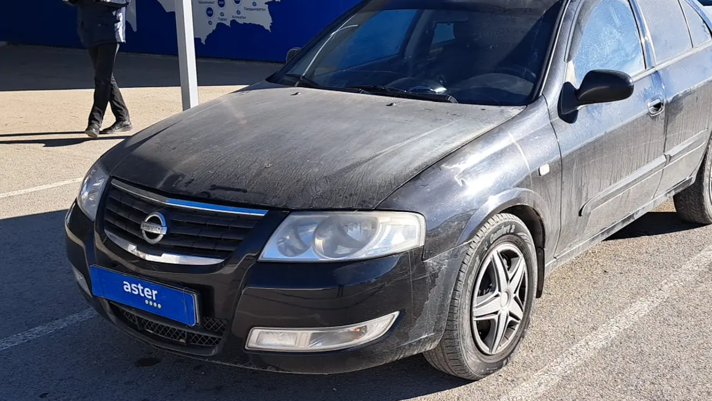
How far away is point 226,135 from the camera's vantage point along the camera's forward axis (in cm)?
412

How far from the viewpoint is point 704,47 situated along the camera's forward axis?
18.7 feet

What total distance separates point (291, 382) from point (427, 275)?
0.88 meters

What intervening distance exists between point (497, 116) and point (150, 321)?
166 centimetres

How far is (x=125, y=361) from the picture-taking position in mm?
4252

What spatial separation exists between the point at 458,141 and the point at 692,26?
2.55 meters

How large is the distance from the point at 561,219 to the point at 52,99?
9.18m

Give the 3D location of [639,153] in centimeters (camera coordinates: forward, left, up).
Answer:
(484, -143, 24)

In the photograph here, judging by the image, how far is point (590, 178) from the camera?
4429mm

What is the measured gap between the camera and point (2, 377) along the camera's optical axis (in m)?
4.11

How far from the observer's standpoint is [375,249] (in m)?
3.43

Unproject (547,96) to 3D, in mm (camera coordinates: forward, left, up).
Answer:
(4279, -853, 464)

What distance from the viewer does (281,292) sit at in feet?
11.1

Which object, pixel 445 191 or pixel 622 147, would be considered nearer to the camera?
pixel 445 191

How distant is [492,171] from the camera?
380cm

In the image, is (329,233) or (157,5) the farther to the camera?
(157,5)

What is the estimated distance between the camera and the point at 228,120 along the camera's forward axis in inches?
171

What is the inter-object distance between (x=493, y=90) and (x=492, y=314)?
107 centimetres

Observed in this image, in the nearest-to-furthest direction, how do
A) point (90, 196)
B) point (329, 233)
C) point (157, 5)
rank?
1. point (329, 233)
2. point (90, 196)
3. point (157, 5)

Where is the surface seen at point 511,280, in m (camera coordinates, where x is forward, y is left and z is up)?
(3.99, -0.65, -0.33)

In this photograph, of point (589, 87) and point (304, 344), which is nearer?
point (304, 344)

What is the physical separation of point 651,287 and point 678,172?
31.6 inches

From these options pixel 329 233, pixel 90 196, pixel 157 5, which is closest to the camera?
pixel 329 233
